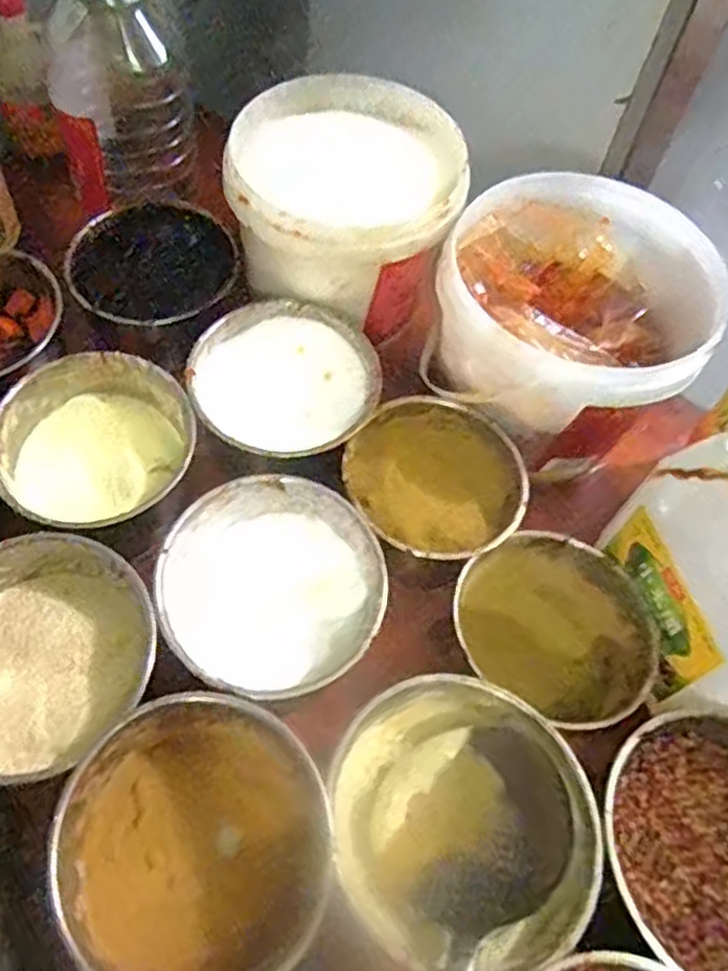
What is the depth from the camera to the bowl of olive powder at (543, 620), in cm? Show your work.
Edges: (454, 631), (658, 631)
Actual span across the line of sight: about 16.2 cm
Span in the image = 658 - 454 = 204 px
Focal length: about 780 px
Depth = focal length * actual span / span in the image = 780 * 16.2 / 204 = 61.9 cm
